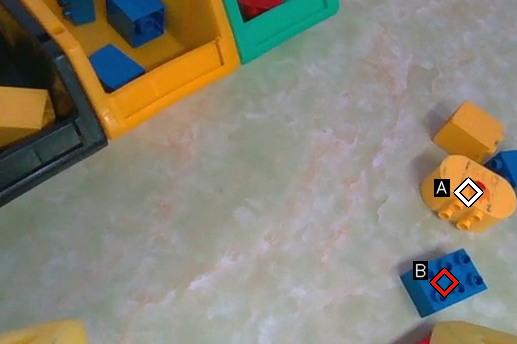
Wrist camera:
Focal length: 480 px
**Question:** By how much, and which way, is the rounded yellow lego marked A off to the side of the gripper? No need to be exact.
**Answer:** Right: 16 cm

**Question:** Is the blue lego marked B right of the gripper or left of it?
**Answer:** Right

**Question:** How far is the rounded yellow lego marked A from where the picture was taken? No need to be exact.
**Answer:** 36 cm

